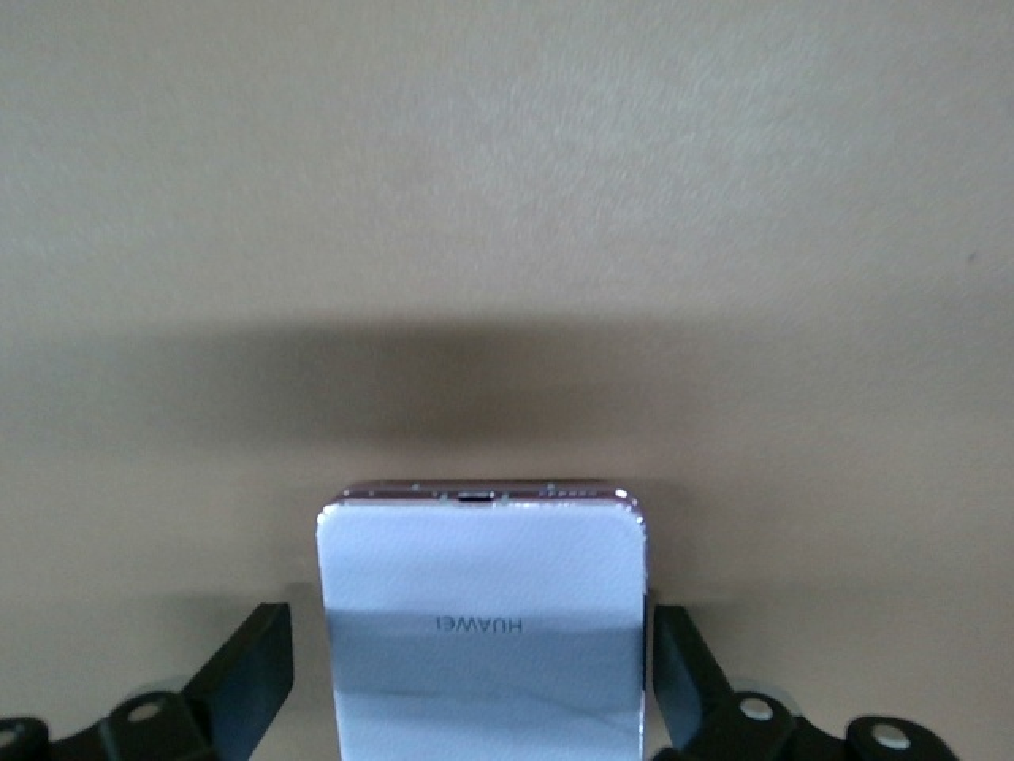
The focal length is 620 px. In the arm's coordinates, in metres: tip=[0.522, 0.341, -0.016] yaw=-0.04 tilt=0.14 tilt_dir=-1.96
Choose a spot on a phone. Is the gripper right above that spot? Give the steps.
Phone: pixel (484, 603)
Where the gripper would land: (473, 619)
Error right in the picture ≈ 0.005 m
Error up in the picture ≈ 0.020 m
Picture right, in the arm's axes = (cos(yaw), sin(yaw)) = (cos(-0.04), sin(-0.04)) = (0.999, -0.040)
Picture up, in the arm's axes = (-sin(yaw), cos(yaw)) = (0.040, 0.999)
Move = error right × picture right + error up × picture up = 0.005 × (0.999, -0.040) + 0.020 × (0.040, 0.999) = (0.006, 0.020) m
Goal = tip + move = (0.522, 0.341) + (0.006, 0.020) = (0.528, 0.361) m
Distance to move = √(0.006² + 0.020²) = 0.021 m
Lined up (within 0.02 m)? 0.021 ≥ 0.02, so no
